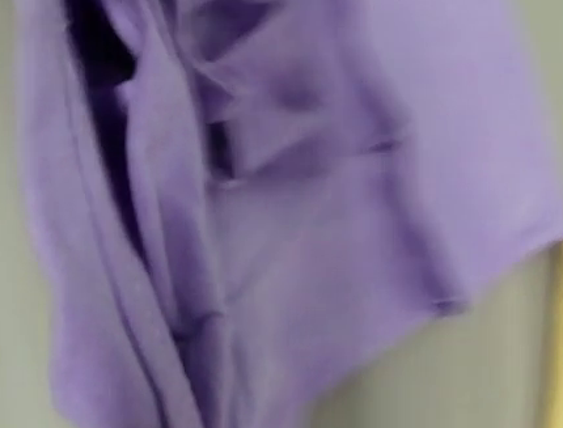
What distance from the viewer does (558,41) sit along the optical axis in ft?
1.388

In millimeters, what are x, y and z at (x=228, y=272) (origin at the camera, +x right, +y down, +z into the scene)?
(-21, 24, 221)

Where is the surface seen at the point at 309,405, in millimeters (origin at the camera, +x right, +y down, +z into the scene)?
(14, 85, 239)

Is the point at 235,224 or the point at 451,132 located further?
the point at 451,132

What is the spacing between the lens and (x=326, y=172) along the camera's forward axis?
25.7 centimetres

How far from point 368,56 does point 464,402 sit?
7.94 inches

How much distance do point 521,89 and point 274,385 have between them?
0.281 m

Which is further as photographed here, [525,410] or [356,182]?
[525,410]

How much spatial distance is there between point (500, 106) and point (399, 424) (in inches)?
8.51

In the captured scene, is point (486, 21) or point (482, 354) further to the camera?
point (486, 21)

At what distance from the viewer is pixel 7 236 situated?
0.588ft

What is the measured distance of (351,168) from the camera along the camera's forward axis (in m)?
0.266

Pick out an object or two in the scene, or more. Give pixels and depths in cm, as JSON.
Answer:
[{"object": "fabric", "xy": [271, 149], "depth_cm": 23.8}]

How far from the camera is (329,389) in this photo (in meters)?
0.246

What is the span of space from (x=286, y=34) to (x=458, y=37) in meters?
0.143

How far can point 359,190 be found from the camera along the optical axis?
268 millimetres

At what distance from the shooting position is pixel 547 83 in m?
0.396

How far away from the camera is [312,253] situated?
0.814 ft
